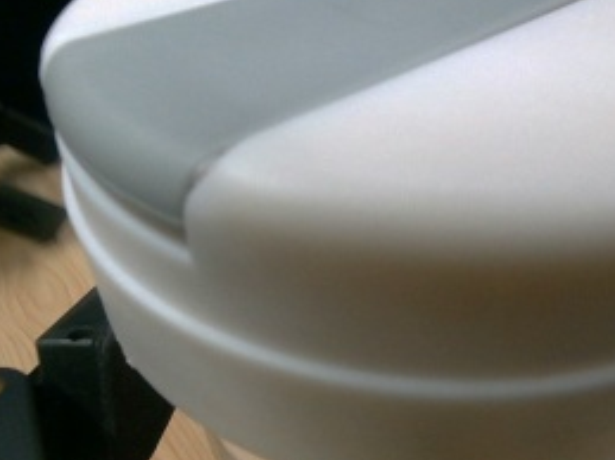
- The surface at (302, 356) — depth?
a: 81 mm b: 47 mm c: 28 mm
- b
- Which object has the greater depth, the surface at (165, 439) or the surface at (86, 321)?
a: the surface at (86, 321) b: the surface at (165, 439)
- b
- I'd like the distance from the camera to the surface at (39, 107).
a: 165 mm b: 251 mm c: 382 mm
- c
